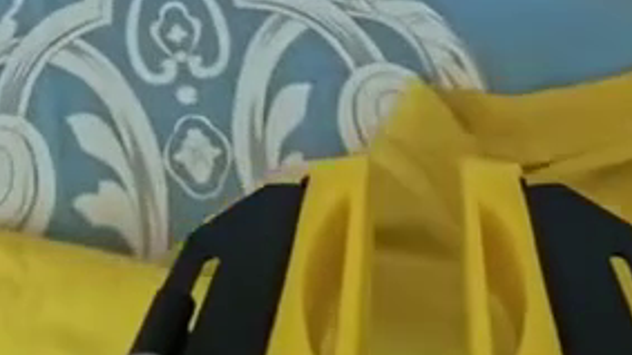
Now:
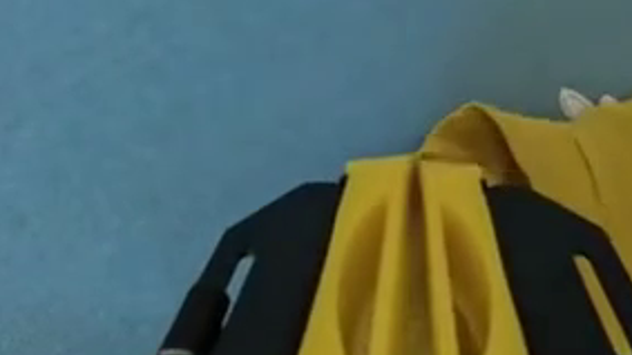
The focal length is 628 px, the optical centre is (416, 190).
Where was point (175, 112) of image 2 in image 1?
out of view
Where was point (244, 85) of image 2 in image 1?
out of view
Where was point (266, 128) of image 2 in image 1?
out of view
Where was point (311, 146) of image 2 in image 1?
out of view
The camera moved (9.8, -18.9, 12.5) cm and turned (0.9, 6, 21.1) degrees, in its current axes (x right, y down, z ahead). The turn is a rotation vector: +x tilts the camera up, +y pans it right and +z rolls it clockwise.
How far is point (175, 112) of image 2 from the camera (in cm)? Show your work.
Match in image 1: out of view, so can't triangulate
Depth by eye: about 22.9 cm
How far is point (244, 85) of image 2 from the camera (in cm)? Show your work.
Match in image 1: out of view, so can't triangulate
Depth by eye: about 23.9 cm
